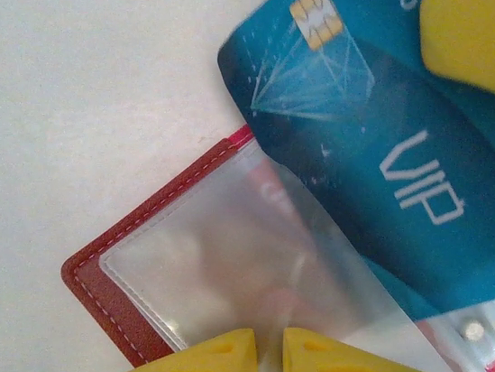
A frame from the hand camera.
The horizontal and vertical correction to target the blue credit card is 0.03 m to the right and 0.05 m up.
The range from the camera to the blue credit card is 0.08 m.
